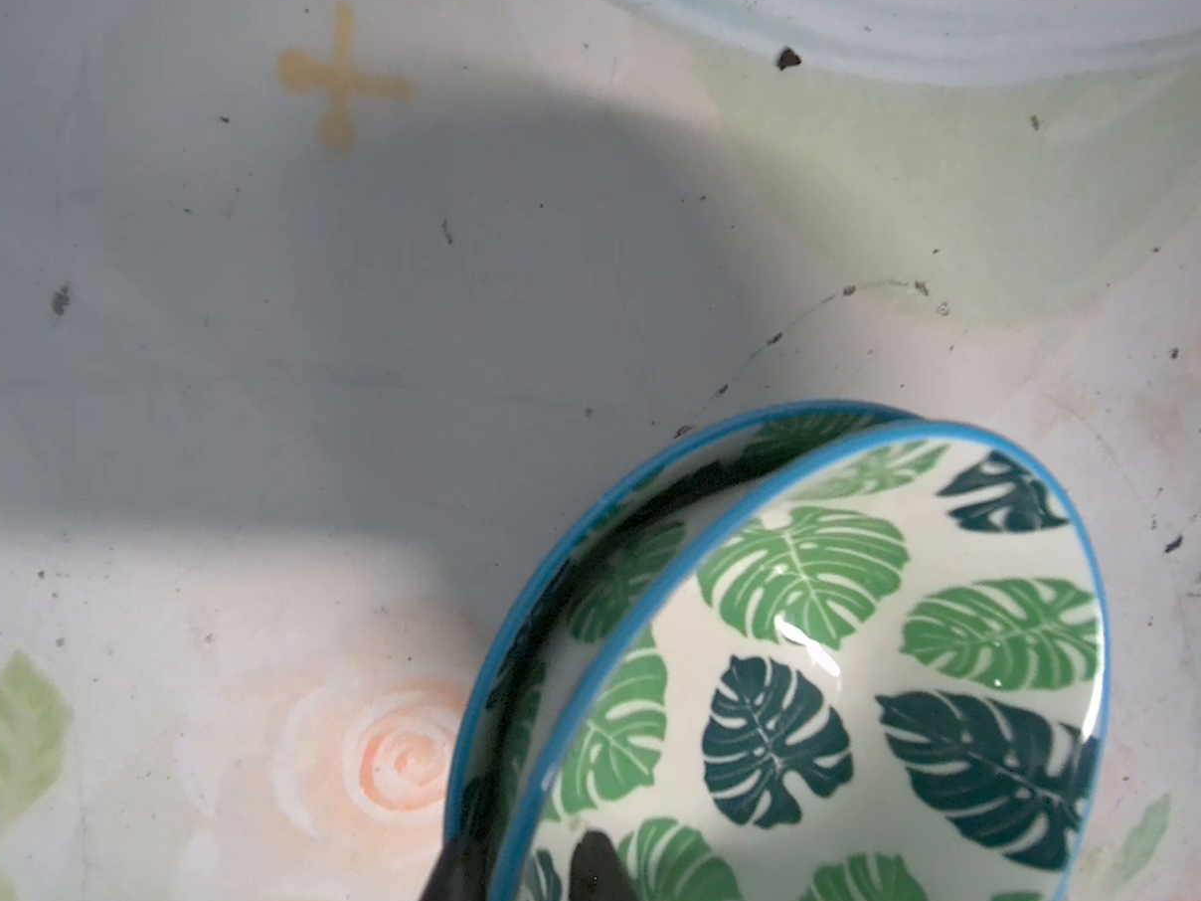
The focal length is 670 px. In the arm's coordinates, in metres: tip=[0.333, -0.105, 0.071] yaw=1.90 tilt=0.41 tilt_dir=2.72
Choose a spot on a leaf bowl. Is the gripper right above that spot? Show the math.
Leaf bowl: pixel (823, 735)
Where the gripper would land: (458, 650)
Gap right in the image: about 0.076 m
Gap up in the image: about -0.016 m
Image right, in the arm's axes = (cos(yaw), sin(yaw)) = (cos(1.90), sin(1.90)) = (-0.323, 0.946)
Image up, in the arm's axes = (-sin(yaw), cos(yaw)) = (-0.946, -0.323)
Move = gap right * image right + gap up * image up = 0.076 * (-0.323, 0.946) + (-0.016) * (-0.946, -0.323) = (-0.009, 0.077) m
New position = tip + move = (0.333, -0.105) + (-0.009, 0.077) = (0.324, -0.028) m
Distance to move = sqrt((-0.009)^2 + 0.077^2) = 0.078 m
Lined up (within 0.02 m)? 0.078 >= 0.02, so no
